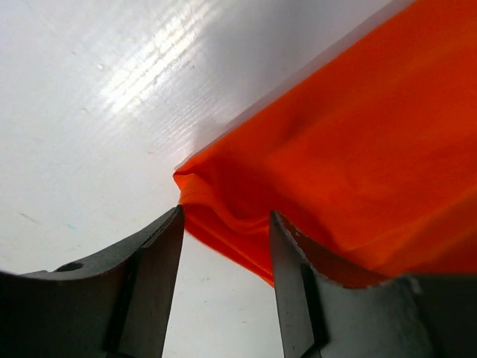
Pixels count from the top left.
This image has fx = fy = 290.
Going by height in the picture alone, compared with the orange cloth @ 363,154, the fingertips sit lower.
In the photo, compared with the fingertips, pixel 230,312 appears lower.
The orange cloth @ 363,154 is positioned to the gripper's right.
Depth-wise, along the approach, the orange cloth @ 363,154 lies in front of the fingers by 47 millimetres.
